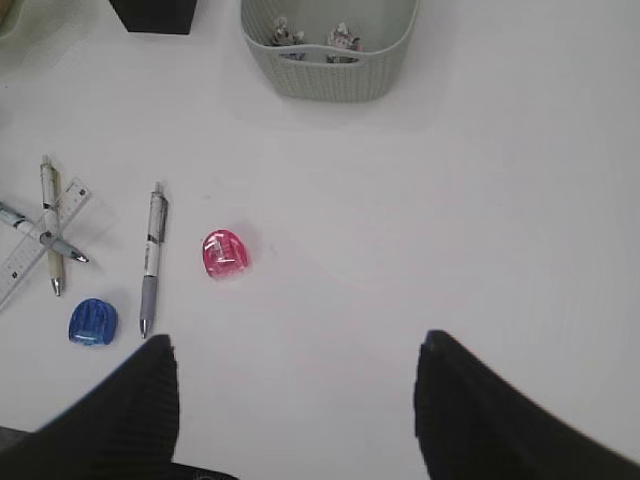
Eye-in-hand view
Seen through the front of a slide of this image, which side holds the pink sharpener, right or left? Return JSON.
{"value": "left"}

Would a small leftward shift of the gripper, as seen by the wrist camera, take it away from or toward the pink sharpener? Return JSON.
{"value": "toward"}

